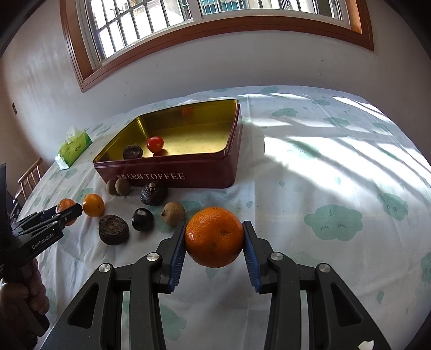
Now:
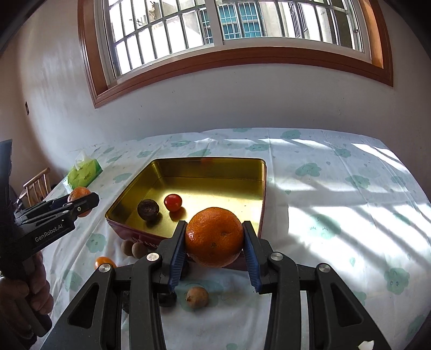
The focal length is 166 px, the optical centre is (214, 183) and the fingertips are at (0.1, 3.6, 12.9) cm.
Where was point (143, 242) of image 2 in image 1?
[126, 177]
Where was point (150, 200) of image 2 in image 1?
[134, 145]
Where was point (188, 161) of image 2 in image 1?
[170, 113]
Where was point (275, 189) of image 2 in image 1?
[251, 126]
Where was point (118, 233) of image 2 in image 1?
[104, 176]
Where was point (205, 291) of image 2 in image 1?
[181, 206]
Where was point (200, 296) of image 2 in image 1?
[175, 209]
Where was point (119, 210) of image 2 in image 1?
[106, 158]
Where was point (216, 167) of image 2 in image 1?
[196, 115]
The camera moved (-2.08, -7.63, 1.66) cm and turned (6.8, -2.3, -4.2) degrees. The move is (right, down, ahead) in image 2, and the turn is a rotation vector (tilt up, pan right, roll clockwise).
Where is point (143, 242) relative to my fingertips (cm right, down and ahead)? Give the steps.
Same point in image 1: (126, 177)
Lens distortion: too large to triangulate
Depth by eye ≈ 21.1 cm
Right of the camera ≈ -10.1 cm
Down from the camera ≈ 8.4 cm
Offset = (right, down, depth) - fingertips = (-10.1, 8.4, 21.1) - (0.1, 3.6, 12.9) = (-10.2, 4.8, 8.2) cm
Is that point where the fingertips would close? no
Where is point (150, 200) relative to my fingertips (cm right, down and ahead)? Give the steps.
Same point in image 1: (134, 145)
Lens distortion: too large to triangulate
Depth by eye ≈ 27.0 cm
Right of the camera ≈ -11.0 cm
Down from the camera ≈ 2.9 cm
Offset = (right, down, depth) - fingertips = (-11.0, 2.9, 27.0) - (0.1, 3.6, 12.9) = (-11.1, -0.7, 14.1) cm
Is that point where the fingertips would close? no
